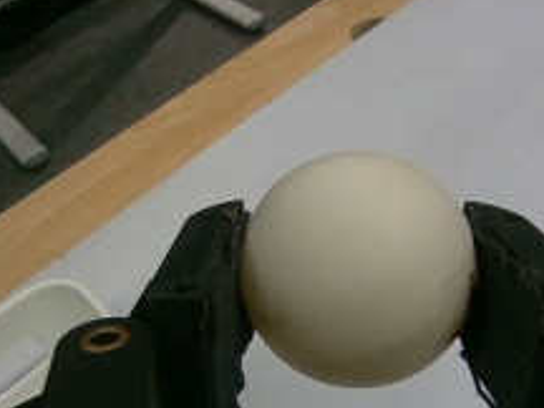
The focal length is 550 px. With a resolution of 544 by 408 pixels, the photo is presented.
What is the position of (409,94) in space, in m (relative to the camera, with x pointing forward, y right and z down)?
(0.427, 0.108, -0.086)

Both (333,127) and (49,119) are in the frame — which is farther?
(49,119)

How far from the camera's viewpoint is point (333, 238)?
0.085 m

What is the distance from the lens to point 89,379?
63 millimetres

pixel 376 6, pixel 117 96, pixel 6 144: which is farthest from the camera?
pixel 117 96

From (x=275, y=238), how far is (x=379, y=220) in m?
0.017

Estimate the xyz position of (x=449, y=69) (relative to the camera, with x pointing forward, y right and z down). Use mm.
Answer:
(442, 145, -110)

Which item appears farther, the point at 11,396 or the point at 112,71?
the point at 112,71

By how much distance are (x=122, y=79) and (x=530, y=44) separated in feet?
4.344

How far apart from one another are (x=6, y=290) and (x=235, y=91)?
248 mm

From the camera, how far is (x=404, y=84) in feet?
1.434

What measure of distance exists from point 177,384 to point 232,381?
12 mm

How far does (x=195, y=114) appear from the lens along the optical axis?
1.587ft

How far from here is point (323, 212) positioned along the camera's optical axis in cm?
8.8

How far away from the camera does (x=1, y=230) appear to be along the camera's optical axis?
42.6 cm

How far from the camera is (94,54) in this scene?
5.571 ft

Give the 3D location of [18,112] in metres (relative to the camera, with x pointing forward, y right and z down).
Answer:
(1.559, -0.700, -0.254)

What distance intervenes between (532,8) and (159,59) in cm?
130.1

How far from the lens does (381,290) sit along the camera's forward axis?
3.26 inches

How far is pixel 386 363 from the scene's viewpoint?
0.281ft

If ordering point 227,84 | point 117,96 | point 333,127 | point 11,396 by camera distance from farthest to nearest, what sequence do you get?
point 117,96
point 227,84
point 333,127
point 11,396

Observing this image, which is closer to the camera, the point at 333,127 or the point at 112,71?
the point at 333,127

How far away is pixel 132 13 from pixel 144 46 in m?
0.214
